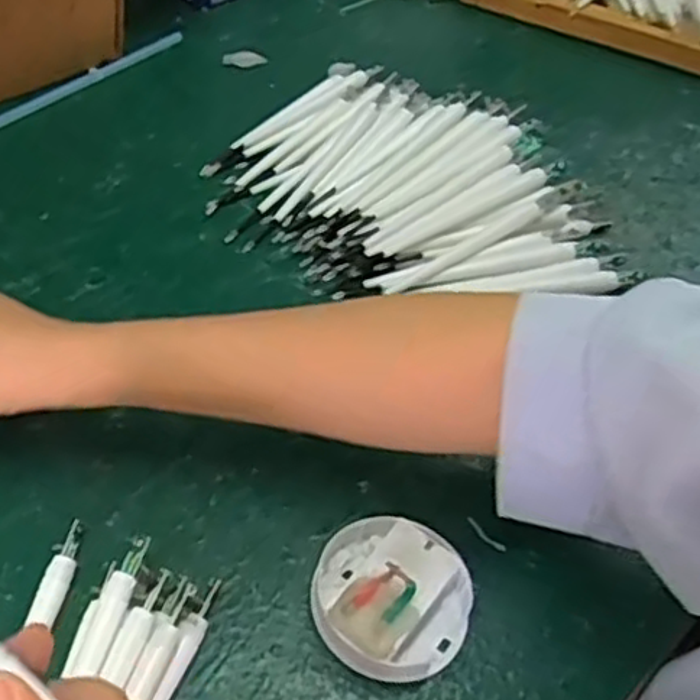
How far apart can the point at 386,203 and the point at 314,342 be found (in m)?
0.196

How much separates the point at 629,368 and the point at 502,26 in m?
0.485

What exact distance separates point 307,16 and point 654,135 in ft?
0.913

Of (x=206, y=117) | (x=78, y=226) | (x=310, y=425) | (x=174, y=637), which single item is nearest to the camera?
(x=174, y=637)

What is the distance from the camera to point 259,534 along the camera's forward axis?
400 millimetres

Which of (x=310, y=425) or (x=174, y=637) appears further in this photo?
(x=310, y=425)

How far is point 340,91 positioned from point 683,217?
0.779 ft

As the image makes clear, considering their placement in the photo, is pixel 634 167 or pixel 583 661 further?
pixel 634 167

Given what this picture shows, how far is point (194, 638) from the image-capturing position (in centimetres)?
35.1

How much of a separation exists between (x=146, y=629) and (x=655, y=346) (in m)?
0.221

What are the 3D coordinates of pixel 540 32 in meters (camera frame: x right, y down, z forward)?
(0.152, -0.259, 0.722)

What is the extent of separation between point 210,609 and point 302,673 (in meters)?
0.046

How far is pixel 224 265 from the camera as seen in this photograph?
0.511 metres

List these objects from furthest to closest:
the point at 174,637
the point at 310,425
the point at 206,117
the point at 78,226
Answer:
the point at 206,117 → the point at 78,226 → the point at 310,425 → the point at 174,637

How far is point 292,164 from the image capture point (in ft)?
1.831

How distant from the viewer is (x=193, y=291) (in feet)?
1.625

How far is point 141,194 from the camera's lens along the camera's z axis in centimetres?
53.5

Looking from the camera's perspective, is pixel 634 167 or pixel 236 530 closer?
pixel 236 530

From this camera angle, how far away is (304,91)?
63.5cm

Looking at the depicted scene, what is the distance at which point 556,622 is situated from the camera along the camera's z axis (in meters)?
0.395

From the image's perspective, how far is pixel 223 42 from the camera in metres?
0.650

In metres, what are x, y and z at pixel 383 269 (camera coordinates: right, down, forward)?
(0.018, -0.047, 0.506)

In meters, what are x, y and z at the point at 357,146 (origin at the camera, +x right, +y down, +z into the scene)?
(0.004, -0.132, 0.560)
